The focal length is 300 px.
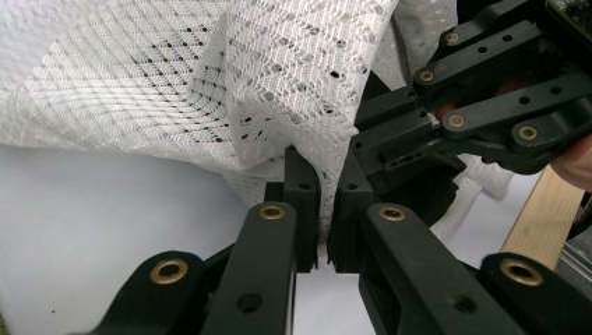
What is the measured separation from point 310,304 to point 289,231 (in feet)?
0.48

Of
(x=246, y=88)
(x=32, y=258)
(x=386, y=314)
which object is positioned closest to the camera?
(x=386, y=314)

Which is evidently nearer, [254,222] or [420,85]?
[254,222]

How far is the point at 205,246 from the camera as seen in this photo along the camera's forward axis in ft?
0.64

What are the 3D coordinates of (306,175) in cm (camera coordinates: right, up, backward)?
(0.3, -0.2, -8.8)

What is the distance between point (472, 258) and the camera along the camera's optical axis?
0.765 feet

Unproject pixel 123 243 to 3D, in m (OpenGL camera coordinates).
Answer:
(-0.106, -0.048, -0.186)

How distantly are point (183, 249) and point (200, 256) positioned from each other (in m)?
0.01

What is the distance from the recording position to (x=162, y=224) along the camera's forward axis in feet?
0.65

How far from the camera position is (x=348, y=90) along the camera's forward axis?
8.0 cm

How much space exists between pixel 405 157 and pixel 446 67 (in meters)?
0.04

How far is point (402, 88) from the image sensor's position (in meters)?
0.13

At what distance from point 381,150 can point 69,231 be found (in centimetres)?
19.0

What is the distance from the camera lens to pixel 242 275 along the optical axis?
0.05 metres

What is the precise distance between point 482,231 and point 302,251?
0.23 meters

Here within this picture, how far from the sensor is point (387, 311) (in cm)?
6.7

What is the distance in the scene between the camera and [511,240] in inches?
10.43

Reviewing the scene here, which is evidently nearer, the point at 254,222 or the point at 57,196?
the point at 254,222

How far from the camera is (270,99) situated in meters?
0.09

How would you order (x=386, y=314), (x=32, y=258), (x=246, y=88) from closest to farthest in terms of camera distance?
(x=386, y=314), (x=246, y=88), (x=32, y=258)

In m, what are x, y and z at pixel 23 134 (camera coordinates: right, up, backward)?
(-0.157, 0.019, -0.173)

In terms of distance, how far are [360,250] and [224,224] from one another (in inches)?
5.70

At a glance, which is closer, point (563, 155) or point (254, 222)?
point (254, 222)
